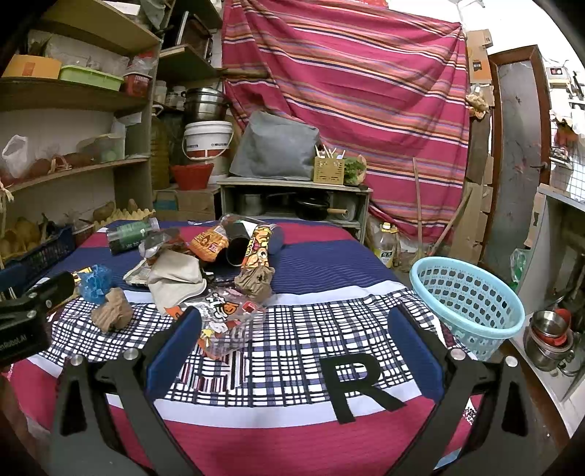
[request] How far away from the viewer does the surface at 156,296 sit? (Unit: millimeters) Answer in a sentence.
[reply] Looking through the camera, the surface at 156,296 is about 258 millimeters away.
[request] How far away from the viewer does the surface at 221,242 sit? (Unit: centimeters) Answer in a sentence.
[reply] Along the camera's viewing axis, the surface at 221,242 is 33 centimeters out.
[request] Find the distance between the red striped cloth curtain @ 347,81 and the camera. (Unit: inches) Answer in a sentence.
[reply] The estimated depth of the red striped cloth curtain @ 347,81 from the camera is 46 inches.
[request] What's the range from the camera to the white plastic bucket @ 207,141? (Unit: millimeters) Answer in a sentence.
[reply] The distance from the camera to the white plastic bucket @ 207,141 is 1119 millimeters.
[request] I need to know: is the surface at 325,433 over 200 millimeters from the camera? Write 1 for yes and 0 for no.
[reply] 0
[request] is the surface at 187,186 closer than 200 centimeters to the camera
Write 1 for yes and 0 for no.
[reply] 1
